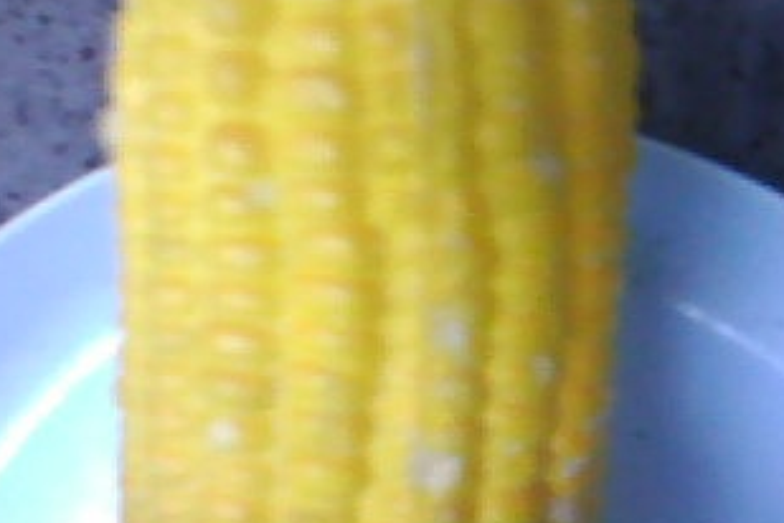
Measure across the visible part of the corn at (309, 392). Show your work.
True span ≈ 4.4 cm
Endpoints: (120, 392), (607, 392)
Apparent span = 607 - 120 = 487 px
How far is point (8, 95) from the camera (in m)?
0.185
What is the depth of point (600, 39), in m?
0.107
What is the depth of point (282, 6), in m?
0.102
